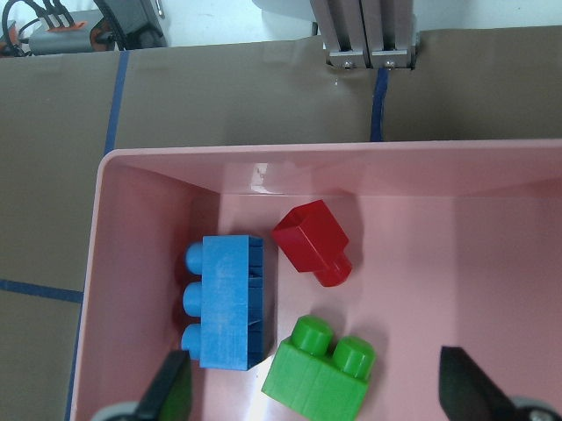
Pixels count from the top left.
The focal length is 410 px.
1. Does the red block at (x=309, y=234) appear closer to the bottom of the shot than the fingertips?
No.
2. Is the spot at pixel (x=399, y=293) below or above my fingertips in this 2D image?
The spot at pixel (x=399, y=293) appears above the fingertips in the 2D image.
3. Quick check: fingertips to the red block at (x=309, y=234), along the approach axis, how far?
I'd say 12.8cm.
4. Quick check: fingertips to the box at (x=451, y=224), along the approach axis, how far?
I'd say 13.5cm.
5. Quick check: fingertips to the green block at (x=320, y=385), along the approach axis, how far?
I'd say 9.8cm.
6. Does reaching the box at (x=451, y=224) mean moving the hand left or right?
Should be right.
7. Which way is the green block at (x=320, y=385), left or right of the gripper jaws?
right
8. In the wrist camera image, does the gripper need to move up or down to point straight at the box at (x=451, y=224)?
Up, in the camera frame.
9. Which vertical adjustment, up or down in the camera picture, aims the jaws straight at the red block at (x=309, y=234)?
Looks like up.
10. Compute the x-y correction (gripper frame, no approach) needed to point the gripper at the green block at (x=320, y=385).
It's 1.3cm right and 6.7cm down in the gripper's frame.
